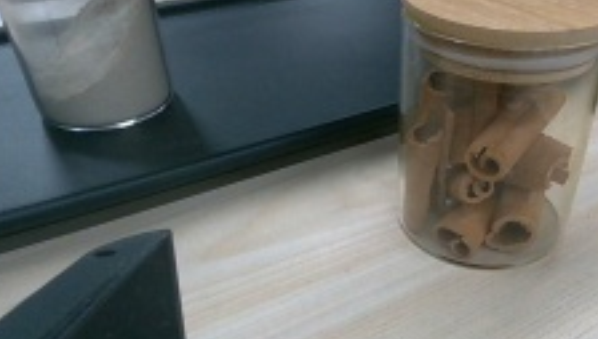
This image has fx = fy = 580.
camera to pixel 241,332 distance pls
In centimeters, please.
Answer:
about 18.2 cm
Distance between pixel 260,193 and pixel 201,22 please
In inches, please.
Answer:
about 7.4 in
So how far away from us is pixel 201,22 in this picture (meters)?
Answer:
about 0.400 m
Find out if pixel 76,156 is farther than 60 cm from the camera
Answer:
no
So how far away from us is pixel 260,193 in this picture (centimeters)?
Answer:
about 25.0 cm
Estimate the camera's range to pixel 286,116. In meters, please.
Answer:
about 0.285 m
